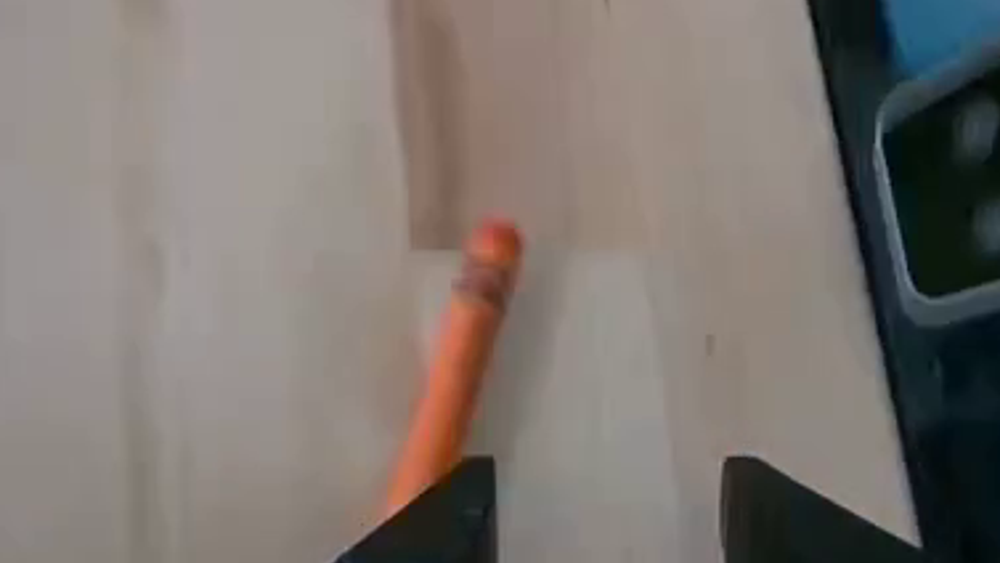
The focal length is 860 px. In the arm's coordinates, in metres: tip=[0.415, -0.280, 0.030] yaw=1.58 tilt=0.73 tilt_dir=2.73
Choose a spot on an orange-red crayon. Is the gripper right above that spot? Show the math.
Orange-red crayon: pixel (486, 280)
Where the gripper would land: (529, 530)
Offset right in the picture ~ -0.011 m
Offset up in the picture ~ 0.040 m
Picture right, in the arm's axes = (cos(yaw), sin(yaw)) = (cos(1.58), sin(1.58)) = (-0.009, 1.000)
Picture up, in the arm's axes = (-sin(yaw), cos(yaw)) = (-1.000, -0.009)
Move = offset right * picture right + offset up * picture up = -0.011 * (-0.009, 1.000) + 0.040 * (-1.000, -0.009) = (-0.040, -0.011) m
Target = tip + move = (0.415, -0.280) + (-0.040, -0.011) = (0.375, -0.291) m
Distance to move = sqrt((-0.040)**2 + (-0.011)**2) = 0.041 m
Lined up (within 0.02 m)? 0.041 >= 0.02, so no
